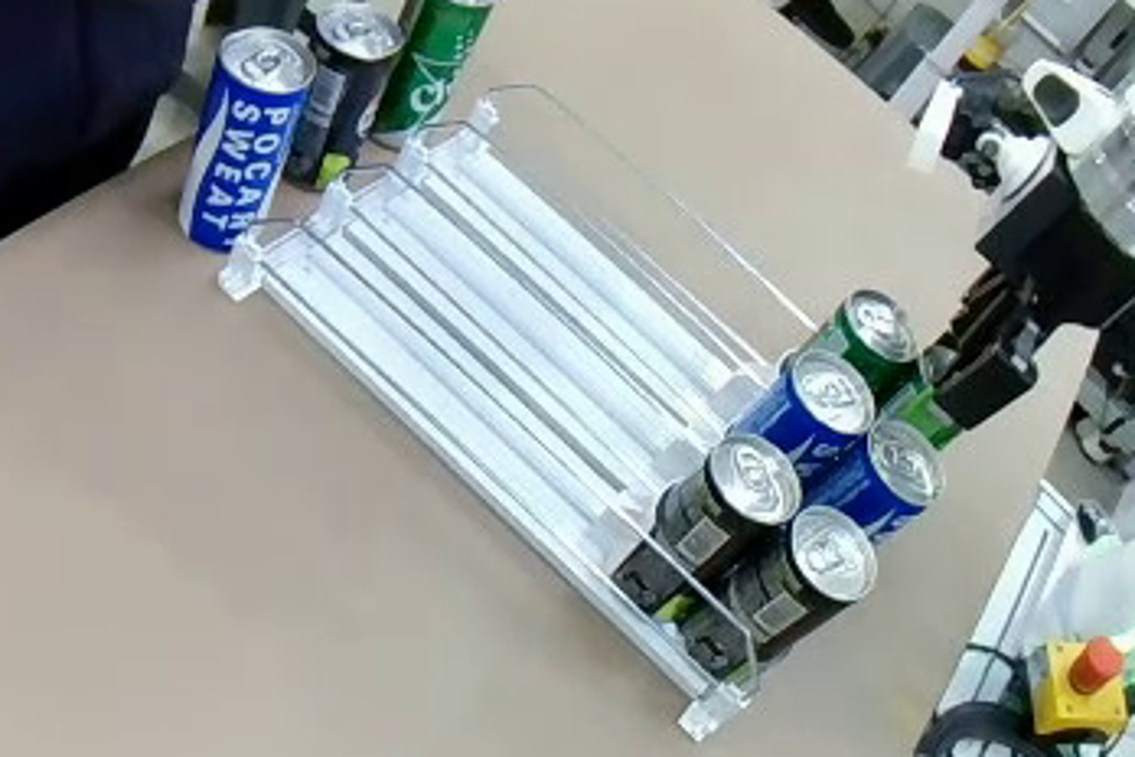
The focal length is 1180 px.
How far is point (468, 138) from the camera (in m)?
0.773
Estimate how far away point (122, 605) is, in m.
0.554
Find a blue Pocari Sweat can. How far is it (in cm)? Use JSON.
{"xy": [817, 409], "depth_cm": 59.0}
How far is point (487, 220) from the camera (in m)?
0.754
